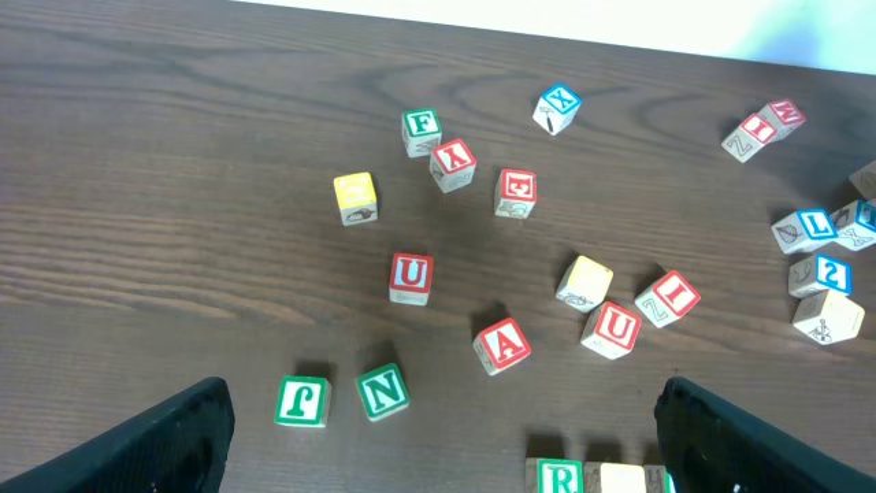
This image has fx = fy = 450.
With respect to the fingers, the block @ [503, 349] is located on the right.
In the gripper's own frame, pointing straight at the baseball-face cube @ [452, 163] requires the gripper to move down.
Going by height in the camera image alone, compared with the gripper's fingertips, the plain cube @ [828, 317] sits higher.
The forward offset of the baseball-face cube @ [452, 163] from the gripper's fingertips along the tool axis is 0.302 metres.
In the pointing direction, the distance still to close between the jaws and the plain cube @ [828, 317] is 0.223 metres.
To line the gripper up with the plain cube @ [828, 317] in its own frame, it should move 0.312 metres to the right and 0.134 metres down.
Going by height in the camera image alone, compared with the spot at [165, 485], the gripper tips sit higher.
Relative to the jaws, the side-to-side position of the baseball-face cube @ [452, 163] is 0.009 metres to the right.
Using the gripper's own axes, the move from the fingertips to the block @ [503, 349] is 0.044 metres to the right, 0.133 metres down and 0.182 metres forward.
